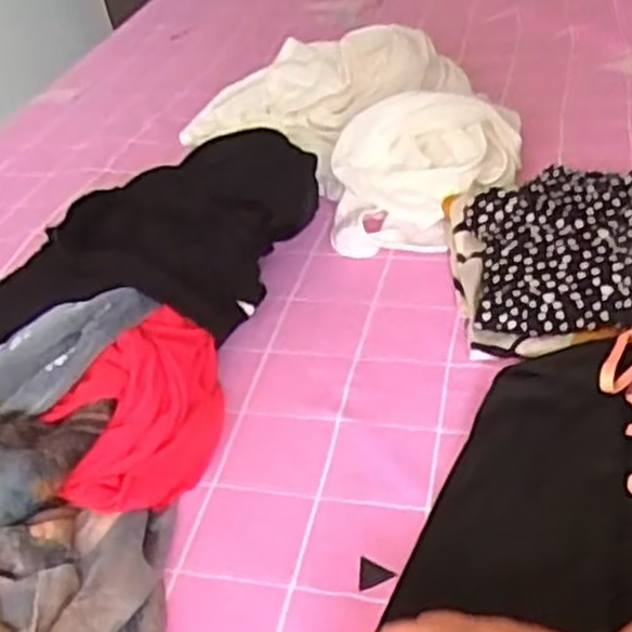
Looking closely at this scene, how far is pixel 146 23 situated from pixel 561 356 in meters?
1.204

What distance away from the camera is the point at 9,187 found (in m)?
1.085

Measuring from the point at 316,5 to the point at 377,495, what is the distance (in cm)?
124.3

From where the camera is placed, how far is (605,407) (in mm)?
588

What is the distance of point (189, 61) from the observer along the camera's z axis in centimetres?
146.6

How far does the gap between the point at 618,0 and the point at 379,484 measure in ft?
3.688

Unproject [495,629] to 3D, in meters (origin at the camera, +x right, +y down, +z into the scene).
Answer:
(0.088, 0.154, 0.402)

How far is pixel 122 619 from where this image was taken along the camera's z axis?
50.4 centimetres

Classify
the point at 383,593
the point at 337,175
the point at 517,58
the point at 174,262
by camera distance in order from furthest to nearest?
the point at 517,58 → the point at 337,175 → the point at 174,262 → the point at 383,593

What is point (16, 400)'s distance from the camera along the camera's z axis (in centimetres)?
61.0

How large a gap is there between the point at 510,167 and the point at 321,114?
0.279 m

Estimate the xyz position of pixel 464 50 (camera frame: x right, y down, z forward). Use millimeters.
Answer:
(226, -399, 1279)

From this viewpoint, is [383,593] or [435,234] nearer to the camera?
[383,593]

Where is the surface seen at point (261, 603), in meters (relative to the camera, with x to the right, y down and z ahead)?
(-0.034, 0.181, 0.529)

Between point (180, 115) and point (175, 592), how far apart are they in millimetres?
775

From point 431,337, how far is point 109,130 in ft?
2.169

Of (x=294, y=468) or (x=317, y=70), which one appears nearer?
(x=294, y=468)

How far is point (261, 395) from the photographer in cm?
69.1

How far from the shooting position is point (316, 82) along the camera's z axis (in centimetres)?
105.2

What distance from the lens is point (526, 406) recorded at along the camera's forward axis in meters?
0.605

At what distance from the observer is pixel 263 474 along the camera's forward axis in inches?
24.40

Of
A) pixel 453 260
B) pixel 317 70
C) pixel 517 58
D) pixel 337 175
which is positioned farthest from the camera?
pixel 517 58

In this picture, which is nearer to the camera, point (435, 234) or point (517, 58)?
point (435, 234)
